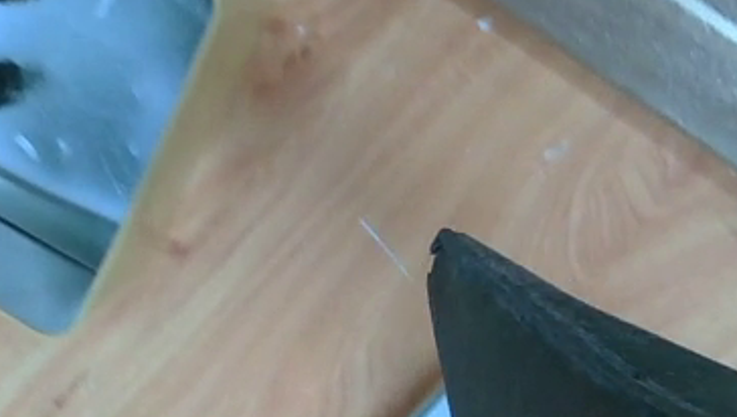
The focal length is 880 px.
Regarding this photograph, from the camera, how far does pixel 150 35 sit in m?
0.26

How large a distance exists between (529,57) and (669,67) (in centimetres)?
3.9

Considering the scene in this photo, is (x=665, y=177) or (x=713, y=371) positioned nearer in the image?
(x=713, y=371)

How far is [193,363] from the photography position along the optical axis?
287mm

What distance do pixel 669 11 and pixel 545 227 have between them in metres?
0.07

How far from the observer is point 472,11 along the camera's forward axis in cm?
24.6

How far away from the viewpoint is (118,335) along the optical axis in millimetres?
289

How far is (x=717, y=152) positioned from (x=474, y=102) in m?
0.06

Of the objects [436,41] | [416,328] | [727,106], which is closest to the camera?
[727,106]

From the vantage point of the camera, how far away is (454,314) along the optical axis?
0.467 ft

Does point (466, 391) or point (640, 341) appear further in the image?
point (466, 391)

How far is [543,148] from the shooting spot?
254 millimetres

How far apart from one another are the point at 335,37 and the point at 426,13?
2.6 centimetres

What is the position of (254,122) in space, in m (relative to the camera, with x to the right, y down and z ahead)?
(-0.035, -0.026, 0.263)

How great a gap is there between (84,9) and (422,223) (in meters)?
0.12

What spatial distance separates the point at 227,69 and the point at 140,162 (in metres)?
0.05

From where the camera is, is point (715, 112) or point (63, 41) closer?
point (715, 112)

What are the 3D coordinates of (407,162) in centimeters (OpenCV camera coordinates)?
(1.0, -1.3, 26.0)

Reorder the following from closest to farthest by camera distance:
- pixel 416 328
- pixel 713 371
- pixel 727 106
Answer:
pixel 713 371
pixel 727 106
pixel 416 328

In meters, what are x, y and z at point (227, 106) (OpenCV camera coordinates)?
(-0.043, -0.031, 0.263)

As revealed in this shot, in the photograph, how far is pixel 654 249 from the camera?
25.8 cm

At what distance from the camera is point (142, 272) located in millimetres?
281

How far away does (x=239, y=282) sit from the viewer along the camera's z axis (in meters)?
0.28
